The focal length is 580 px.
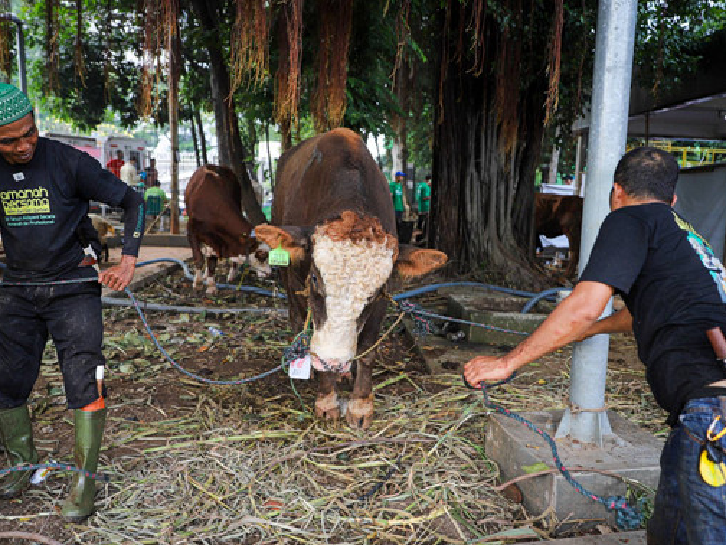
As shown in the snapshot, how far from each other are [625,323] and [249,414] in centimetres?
270

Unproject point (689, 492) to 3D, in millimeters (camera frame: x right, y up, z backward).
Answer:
(1080, -729, -1960)

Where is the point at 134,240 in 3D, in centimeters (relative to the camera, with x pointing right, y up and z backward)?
(-125, 18, -316)

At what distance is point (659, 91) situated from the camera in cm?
903

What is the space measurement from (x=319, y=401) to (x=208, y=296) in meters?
4.43

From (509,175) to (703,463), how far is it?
23.5 ft

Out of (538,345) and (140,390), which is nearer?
(538,345)

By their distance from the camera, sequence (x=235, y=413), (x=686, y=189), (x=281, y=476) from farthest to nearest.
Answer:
(x=686, y=189) → (x=235, y=413) → (x=281, y=476)

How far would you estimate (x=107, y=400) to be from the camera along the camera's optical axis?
4385mm

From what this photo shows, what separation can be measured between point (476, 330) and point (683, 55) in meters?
5.30

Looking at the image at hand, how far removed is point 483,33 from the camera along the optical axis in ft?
24.0

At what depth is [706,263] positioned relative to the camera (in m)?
2.08

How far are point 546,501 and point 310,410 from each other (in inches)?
75.0

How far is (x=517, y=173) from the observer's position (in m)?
8.98

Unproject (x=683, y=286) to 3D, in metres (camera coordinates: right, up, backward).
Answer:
(1.10, -0.05, -2.05)

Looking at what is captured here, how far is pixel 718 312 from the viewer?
2009 mm

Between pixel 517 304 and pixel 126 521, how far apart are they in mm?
4694

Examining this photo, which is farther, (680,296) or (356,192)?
(356,192)

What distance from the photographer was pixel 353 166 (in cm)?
466

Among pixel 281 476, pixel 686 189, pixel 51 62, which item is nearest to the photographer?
pixel 281 476

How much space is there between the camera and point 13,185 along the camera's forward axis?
2902mm

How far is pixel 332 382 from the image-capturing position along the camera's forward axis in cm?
415

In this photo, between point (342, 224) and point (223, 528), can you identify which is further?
point (342, 224)
